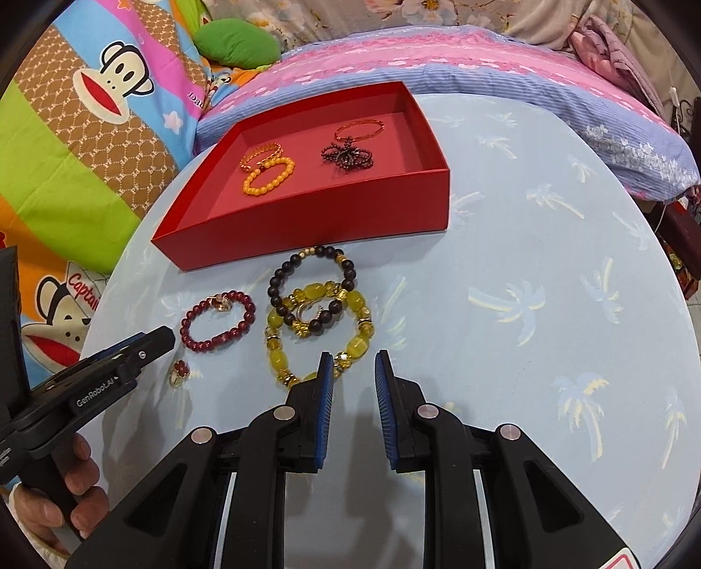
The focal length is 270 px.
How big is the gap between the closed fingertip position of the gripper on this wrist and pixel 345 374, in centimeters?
2.0

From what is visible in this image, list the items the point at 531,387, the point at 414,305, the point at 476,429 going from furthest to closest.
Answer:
the point at 414,305 > the point at 531,387 > the point at 476,429

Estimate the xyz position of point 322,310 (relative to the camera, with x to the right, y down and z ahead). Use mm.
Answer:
(-19, 10, 171)

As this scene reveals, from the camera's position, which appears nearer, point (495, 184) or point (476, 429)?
point (476, 429)

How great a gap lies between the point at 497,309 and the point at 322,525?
0.511 ft

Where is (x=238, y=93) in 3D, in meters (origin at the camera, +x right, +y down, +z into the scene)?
(-0.295, -0.522, 0.516)

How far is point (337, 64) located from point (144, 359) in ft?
2.159

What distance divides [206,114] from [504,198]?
66.9 cm

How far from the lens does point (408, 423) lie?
0.075 meters

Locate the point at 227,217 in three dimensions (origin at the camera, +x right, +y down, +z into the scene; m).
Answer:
(-0.086, -0.054, 0.169)

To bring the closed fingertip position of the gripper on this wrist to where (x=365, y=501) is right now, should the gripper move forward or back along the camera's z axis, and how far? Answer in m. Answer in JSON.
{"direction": "back", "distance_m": 0.022}

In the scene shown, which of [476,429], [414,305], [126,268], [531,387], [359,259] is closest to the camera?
[476,429]

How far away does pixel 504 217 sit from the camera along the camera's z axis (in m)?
0.175

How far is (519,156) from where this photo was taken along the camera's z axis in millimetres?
208

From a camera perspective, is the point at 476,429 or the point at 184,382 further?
the point at 184,382

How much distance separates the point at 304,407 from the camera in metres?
0.083

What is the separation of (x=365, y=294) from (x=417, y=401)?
0.306ft

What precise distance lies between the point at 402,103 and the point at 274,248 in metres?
0.266

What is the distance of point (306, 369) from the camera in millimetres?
154

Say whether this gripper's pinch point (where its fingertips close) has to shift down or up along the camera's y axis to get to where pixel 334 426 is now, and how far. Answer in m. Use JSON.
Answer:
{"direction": "down", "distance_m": 0.033}

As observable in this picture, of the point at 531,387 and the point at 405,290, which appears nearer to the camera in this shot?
the point at 531,387

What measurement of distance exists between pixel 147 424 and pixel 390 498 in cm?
18.9

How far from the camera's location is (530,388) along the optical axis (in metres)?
0.115

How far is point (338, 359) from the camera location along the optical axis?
0.486 feet

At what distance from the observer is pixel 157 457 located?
0.138 meters

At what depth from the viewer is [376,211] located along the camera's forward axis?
0.546 ft

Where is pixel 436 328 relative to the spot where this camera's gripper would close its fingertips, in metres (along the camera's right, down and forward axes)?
(0.046, -0.018, 0.018)
